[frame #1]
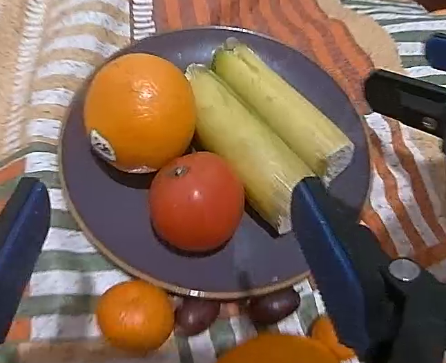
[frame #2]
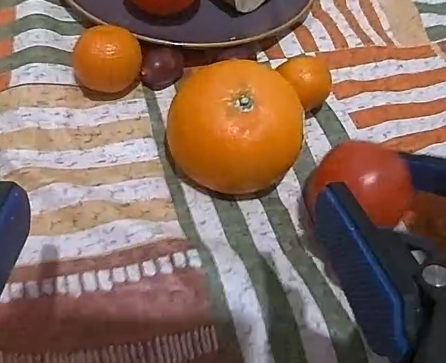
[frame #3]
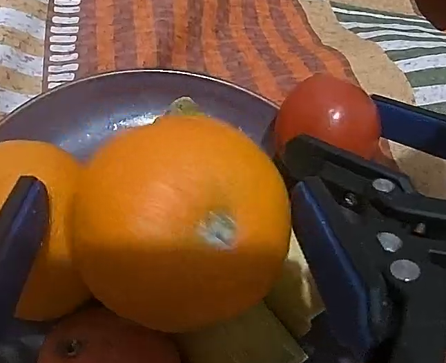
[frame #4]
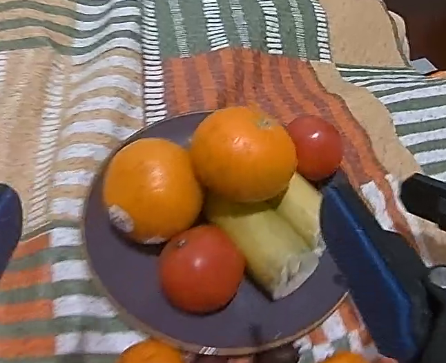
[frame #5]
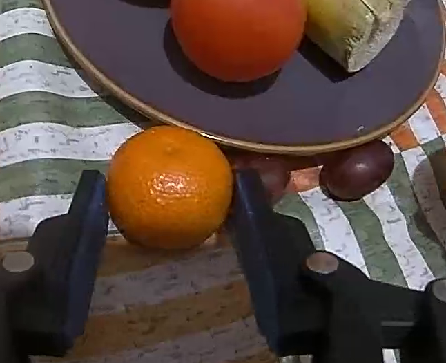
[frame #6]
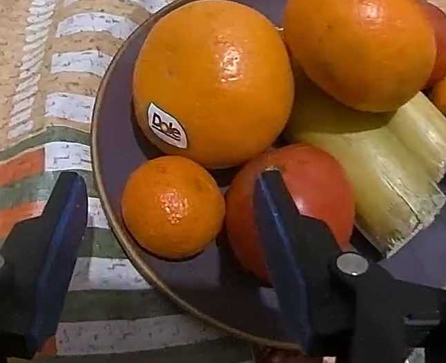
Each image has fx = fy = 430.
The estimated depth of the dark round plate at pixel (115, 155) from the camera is 17 cm.
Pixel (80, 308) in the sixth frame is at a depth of 14 cm.
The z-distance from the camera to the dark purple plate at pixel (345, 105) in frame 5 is 16 cm.
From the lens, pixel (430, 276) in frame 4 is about 8 cm away.
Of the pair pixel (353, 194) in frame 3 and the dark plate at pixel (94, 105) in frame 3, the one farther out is the dark plate at pixel (94, 105) in frame 3.
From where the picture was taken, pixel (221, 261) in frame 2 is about 17 cm away.
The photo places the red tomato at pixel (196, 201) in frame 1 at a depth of 20 cm.
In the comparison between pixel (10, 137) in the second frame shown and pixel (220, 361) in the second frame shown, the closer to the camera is pixel (220, 361) in the second frame shown.
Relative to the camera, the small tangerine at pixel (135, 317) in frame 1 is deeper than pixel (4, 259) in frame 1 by 10 cm.
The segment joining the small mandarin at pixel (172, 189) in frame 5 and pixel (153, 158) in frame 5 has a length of 1 cm.
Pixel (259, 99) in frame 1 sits 25 cm from the camera.
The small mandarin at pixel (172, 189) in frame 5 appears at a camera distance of 11 cm.
